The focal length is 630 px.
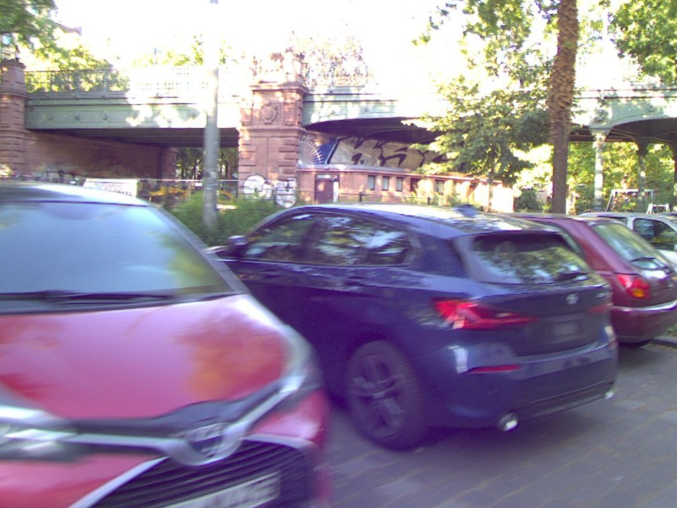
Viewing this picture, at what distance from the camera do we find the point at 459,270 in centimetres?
373

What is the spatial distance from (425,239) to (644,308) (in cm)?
289

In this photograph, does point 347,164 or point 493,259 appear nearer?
point 493,259

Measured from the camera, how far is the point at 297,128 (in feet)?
91.8

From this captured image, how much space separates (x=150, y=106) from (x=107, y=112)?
234cm

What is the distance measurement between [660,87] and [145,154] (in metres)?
28.9

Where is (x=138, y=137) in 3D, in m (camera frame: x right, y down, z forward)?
(-12.35, -6.89, 38.04)

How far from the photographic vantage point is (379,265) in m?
4.09

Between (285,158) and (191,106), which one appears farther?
(191,106)

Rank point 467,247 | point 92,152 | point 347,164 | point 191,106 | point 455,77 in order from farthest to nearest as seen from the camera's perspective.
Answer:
point 92,152, point 191,106, point 347,164, point 455,77, point 467,247

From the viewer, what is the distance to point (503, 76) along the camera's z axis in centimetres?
1935

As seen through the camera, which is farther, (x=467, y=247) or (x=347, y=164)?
(x=347, y=164)

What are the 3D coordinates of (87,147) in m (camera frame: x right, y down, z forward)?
(-14.51, -5.91, 35.61)

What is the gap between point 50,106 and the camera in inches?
1247

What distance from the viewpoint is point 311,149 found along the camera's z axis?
2969cm

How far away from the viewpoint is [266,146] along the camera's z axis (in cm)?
2832

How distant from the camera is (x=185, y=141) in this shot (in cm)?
4106

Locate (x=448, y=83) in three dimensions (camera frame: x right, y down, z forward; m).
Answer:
(3.32, -5.00, 19.18)

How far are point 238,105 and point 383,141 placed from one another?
779 cm

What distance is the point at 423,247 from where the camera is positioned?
3.91 metres

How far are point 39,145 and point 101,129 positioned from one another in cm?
345

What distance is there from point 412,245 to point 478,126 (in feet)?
53.9

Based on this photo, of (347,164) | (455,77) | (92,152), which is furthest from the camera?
(92,152)
